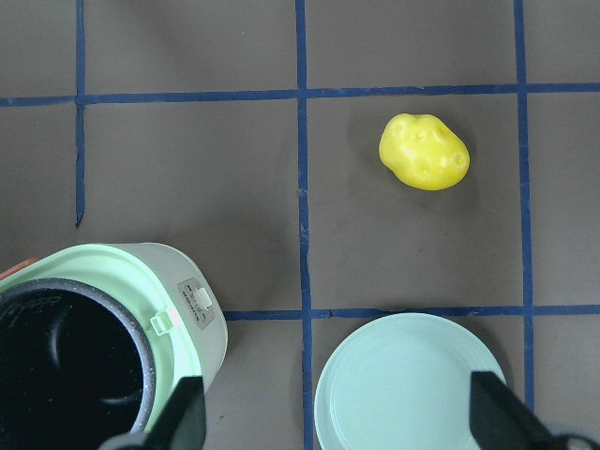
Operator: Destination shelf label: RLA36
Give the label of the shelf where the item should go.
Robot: The item should go to the shelf labelled RLA36.
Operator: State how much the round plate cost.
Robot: I can't tell the plate's price from the photo.
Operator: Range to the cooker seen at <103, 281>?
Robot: Approx. 31.3 cm
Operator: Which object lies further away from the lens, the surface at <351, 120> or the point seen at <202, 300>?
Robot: The surface at <351, 120>
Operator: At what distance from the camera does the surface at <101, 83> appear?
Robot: Approx. 48.1 cm
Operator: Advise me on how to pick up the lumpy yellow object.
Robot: Grip it gently around its sides.
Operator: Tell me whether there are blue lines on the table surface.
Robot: Yes, there are blue lines.
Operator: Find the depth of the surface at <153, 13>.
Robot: Approx. 48.1 cm
